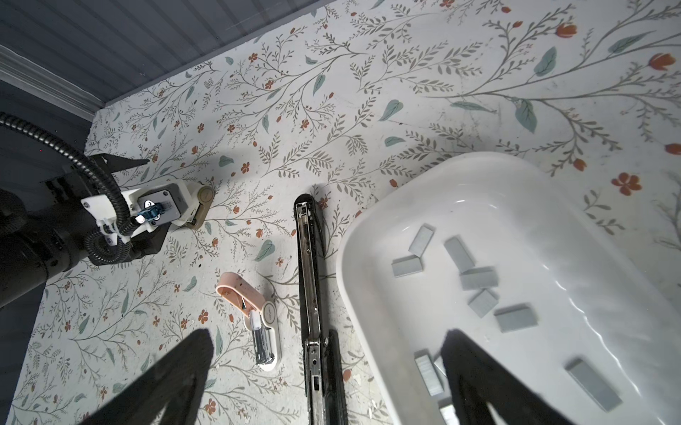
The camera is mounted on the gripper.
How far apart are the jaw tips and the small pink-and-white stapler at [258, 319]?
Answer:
20.0 cm
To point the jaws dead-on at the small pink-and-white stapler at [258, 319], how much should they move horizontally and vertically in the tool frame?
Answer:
left by 7.5 cm, then down by 13.7 cm
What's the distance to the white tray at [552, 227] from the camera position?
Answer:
17.2 cm
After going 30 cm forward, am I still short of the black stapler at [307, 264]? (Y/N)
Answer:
N
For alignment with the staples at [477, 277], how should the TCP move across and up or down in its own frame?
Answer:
right by 13.3 cm, then down by 5.7 cm
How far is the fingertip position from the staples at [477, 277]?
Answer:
17.3 cm
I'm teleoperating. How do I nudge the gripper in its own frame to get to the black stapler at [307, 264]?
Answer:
left by 1.9 cm, then down by 7.6 cm, then forward by 13.7 cm
